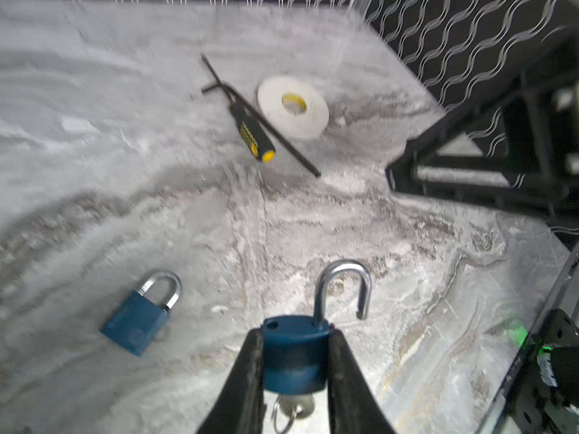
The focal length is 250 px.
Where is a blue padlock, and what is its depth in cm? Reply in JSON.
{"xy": [139, 320], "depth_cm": 20.3}
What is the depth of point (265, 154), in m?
0.32
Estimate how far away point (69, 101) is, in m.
0.28
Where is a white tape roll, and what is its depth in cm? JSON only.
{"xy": [293, 106], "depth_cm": 39.7}
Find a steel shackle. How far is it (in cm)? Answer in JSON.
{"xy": [161, 274], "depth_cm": 23.4}
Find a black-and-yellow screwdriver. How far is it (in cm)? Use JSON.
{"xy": [254, 135], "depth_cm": 31.8}
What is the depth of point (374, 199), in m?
0.37
